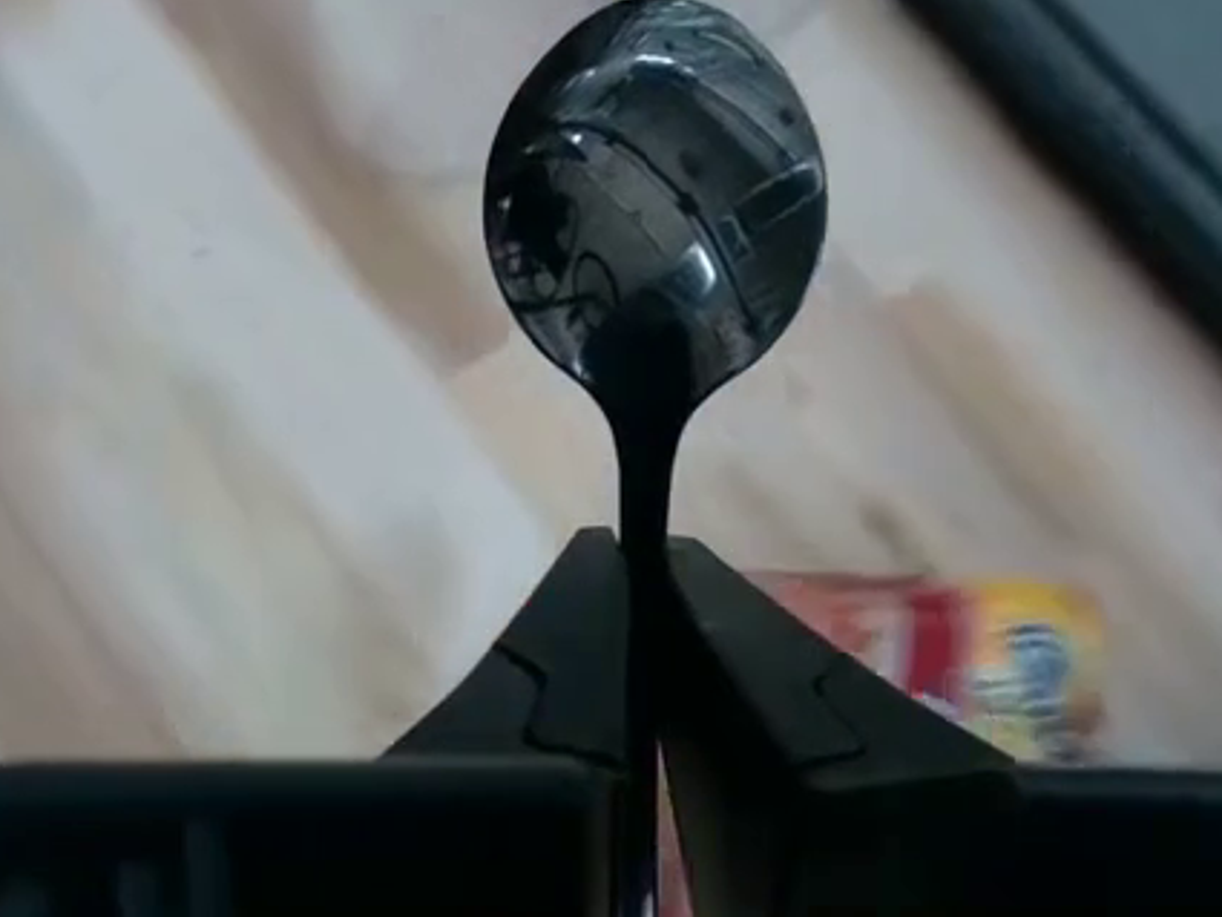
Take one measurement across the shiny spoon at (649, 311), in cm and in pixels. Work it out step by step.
Actual size ≈ 3.2 cm
Opposite edges: (487, 242), (757, 357)
Size in pixels = √((757 − 487)² + (357 − 242)²) = 293 px
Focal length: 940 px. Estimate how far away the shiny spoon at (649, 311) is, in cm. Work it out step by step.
Distance = focal length × actual size / size in pixels = 940 × 3.2 / 293 = 10.3 cm
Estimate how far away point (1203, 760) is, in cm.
26.3
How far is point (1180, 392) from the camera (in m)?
0.308
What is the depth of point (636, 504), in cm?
10.1
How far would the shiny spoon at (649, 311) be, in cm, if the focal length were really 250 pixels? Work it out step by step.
Distance = focal length × actual size / size in pixels = 250 × 3.2 / 293 = 2.7 cm
